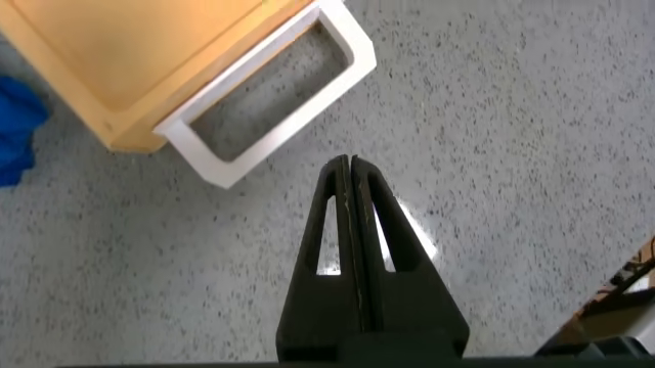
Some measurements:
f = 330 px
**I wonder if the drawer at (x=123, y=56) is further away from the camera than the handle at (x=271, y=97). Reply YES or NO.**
NO

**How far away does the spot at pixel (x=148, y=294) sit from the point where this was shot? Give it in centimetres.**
25.3 cm

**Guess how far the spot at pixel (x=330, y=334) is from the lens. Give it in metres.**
0.069 m

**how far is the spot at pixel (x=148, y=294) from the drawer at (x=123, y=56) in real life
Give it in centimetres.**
17.4 cm

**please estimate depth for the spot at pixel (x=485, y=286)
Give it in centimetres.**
29.2 cm

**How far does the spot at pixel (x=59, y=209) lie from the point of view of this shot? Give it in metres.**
0.241 m

